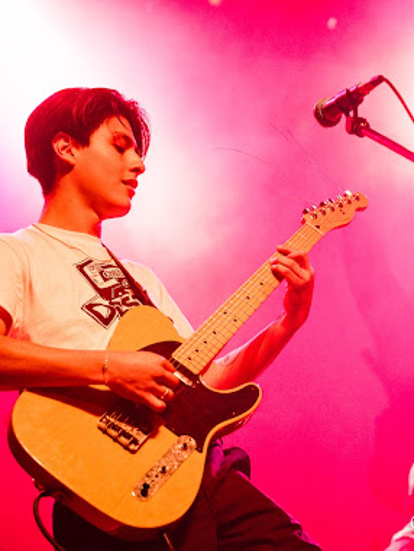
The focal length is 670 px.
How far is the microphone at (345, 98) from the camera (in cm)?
244.7
